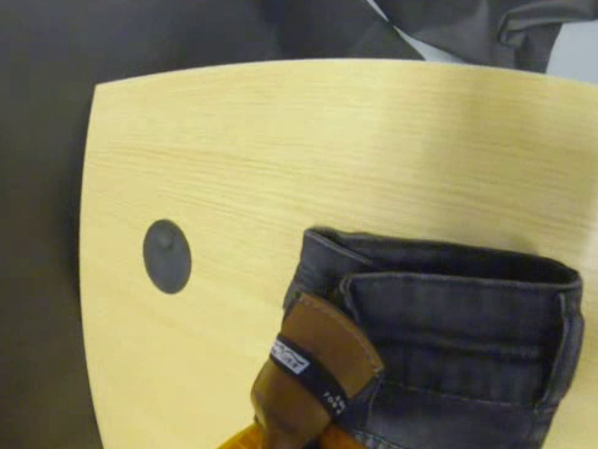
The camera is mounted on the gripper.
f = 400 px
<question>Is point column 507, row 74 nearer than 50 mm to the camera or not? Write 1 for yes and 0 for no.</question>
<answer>0</answer>
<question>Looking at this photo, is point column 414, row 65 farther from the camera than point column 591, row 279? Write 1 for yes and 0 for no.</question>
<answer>1</answer>
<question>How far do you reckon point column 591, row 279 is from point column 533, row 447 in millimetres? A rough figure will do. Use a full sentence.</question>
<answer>From point column 591, row 279 to point column 533, row 447 it is 75 mm.</answer>
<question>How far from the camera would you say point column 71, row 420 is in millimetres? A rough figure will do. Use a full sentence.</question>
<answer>The image puts point column 71, row 420 at a depth of 402 mm.</answer>
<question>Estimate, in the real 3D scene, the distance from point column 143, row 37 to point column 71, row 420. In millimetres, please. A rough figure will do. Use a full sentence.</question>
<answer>The Euclidean distance from point column 143, row 37 to point column 71, row 420 measures 541 mm.</answer>
